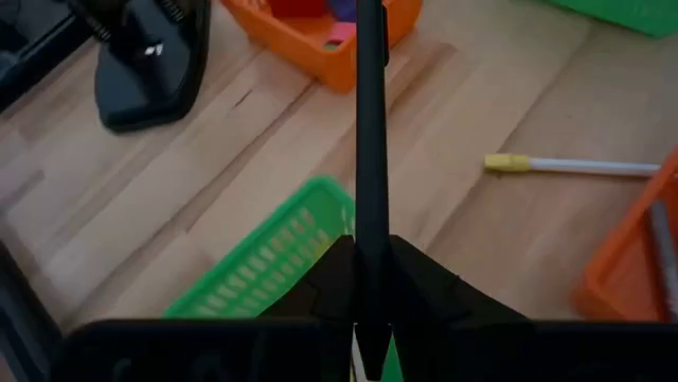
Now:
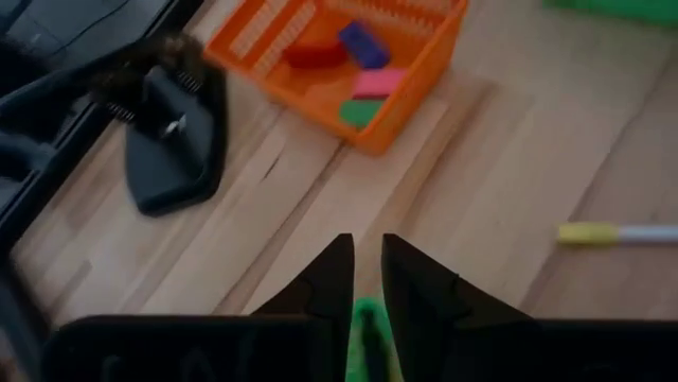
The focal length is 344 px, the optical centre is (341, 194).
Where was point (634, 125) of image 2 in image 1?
[553, 88]
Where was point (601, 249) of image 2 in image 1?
[518, 180]
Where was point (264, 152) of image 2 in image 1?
[237, 84]
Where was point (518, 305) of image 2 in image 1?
[448, 220]
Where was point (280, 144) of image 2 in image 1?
[253, 78]
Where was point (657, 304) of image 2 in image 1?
[554, 221]
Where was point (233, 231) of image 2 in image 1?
[199, 150]
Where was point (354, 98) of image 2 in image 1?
[328, 43]
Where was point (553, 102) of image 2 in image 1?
[494, 65]
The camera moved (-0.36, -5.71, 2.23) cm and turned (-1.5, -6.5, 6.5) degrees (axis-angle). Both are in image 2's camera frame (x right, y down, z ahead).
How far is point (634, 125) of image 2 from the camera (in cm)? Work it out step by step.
Match in image 1: (553, 88)
Lens distortion: small
Without the rotation = (553, 88) rotated by (1.5, 6.5, -6.5) degrees = (598, 41)
Shift in y = 41 - 125 = -84 px
Pixels from centre = 41 - 194 = -153 px
Depth = (focal length · move down - pixels from centre · move ahead) / shift = (344 · (-5.71) - (-153) · 2.23) / (-84) = (-1964.24 - (-341.19)) / (-84) = -1623.05 / (-84) = 19.3 cm
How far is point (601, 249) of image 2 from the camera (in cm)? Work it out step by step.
Match in image 1: (518, 180)
Lens distortion: small
Without the rotation = (518, 180) rotated by (1.5, 6.5, -6.5) degrees = (568, 146)
Shift in y = 146 - 249 = -103 px
Pixels from centre = 146 - 194 = -48 px
Depth = (focal length · move down - pixels from centre · move ahead) / shift = (344 · (-5.71) - (-48) · 2.23) / (-103) = (-1964.24 - (-107.04)) / (-103) = -1857.2 / (-103) = 18.0 cm
